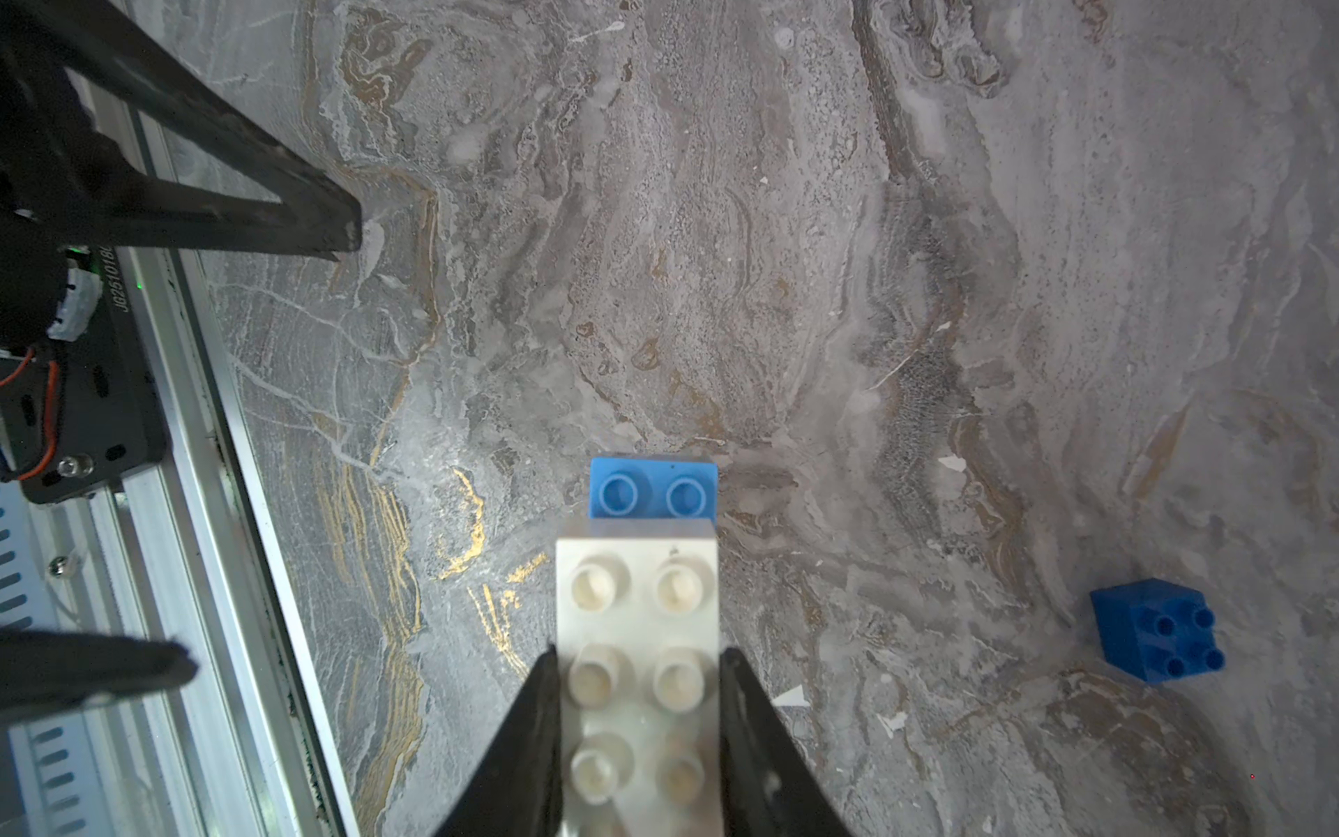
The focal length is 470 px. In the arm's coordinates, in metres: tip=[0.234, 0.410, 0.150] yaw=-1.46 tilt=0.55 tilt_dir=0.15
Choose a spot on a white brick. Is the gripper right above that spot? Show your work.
White brick: at (639, 579)
Spot straight below the gripper: (645, 680)
Gap right in the image ≈ -0.001 m
Gap up in the image ≈ 0.020 m
Image right, in the arm's axes = (cos(yaw), sin(yaw)) = (cos(-1.46), sin(-1.46)) = (0.111, -0.994)
Image up, in the arm's axes = (-sin(yaw), cos(yaw)) = (0.994, 0.111)
Move = gap right * image right + gap up * image up = -0.001 * (0.111, -0.994) + 0.020 * (0.994, 0.111) = (0.020, 0.003) m
Target = tip + move = (0.234, 0.410) + (0.020, 0.003) = (0.254, 0.413) m
Length of the move = sqrt(0.020^2 + 0.003^2) = 0.02022 m
Lined up (within 0.02 m)? 0.02022 >= 0.02, so no
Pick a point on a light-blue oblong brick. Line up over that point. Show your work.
Light-blue oblong brick: at (653, 491)
Spot straight below the gripper: (645, 680)
Gap right in the image ≈ 0.002 m
Gap up in the image ≈ 0.035 m
Image right, in the arm's axes = (cos(yaw), sin(yaw)) = (cos(-1.46), sin(-1.46)) = (0.111, -0.994)
Image up, in the arm's axes = (-sin(yaw), cos(yaw)) = (0.994, 0.111)
Move = gap right * image right + gap up * image up = 0.002 * (0.111, -0.994) + 0.035 * (0.994, 0.111) = (0.035, 0.002) m
Target = tip + move = (0.234, 0.410) + (0.035, 0.002) = (0.269, 0.412) m
Length of the move = sqrt(0.035^2 + 0.002^2) = 0.035 m
Already lined up (within 0.02 m)? 0.035 >= 0.02, so no
